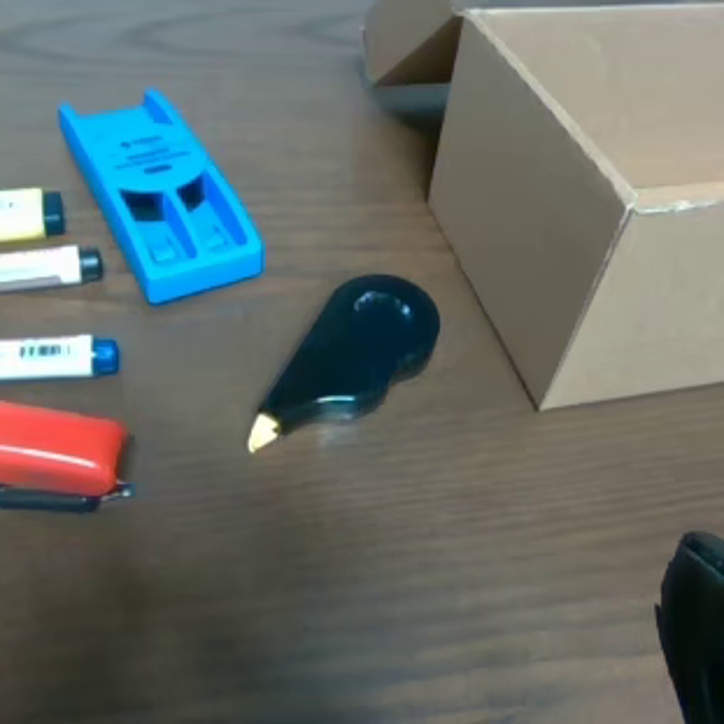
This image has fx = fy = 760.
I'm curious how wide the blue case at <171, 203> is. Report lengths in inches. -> 2.2
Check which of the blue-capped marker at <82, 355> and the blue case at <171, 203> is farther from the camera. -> blue case
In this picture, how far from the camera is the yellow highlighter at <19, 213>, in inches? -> 13.1
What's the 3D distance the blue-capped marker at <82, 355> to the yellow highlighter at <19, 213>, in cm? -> 9.1
